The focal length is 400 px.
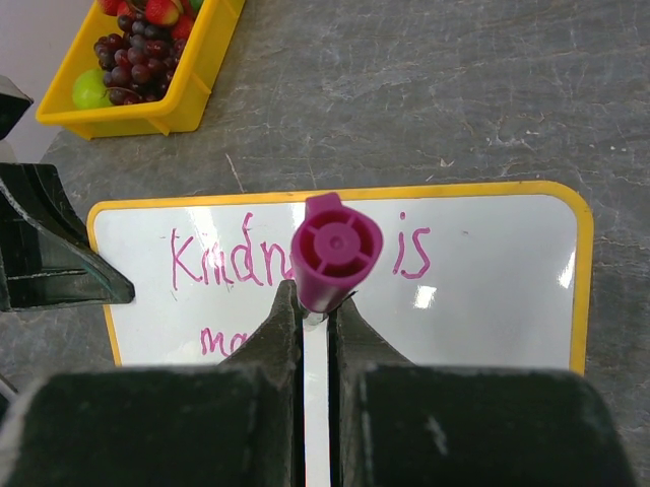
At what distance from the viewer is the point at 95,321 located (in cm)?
42.9

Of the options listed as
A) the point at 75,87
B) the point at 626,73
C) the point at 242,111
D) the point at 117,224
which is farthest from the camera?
the point at 75,87

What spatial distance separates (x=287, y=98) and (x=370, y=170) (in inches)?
5.80

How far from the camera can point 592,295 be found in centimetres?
26.9

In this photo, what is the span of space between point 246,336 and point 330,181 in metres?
0.190

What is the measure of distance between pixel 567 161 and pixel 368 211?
8.17 inches

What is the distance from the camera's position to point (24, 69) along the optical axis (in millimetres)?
599

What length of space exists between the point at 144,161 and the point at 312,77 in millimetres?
236

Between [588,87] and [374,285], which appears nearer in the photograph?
[374,285]

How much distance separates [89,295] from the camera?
0.272 meters

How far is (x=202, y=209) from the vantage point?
23.5 cm

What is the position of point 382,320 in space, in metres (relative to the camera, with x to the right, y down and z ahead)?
(0.030, 0.039, 0.205)

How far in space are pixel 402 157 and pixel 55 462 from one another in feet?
1.179

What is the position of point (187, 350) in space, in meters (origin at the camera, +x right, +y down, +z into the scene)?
(-0.092, 0.072, 0.266)

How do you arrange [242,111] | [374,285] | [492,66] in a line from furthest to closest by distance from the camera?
[242,111]
[492,66]
[374,285]

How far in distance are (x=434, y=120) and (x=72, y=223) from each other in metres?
0.312

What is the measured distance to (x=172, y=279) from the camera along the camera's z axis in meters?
0.256

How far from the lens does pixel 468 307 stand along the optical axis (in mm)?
186

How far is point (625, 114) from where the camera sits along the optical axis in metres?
0.305

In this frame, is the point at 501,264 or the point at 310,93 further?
the point at 310,93

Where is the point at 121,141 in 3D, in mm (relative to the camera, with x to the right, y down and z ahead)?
(-273, -139, 533)

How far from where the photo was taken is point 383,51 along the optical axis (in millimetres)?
420
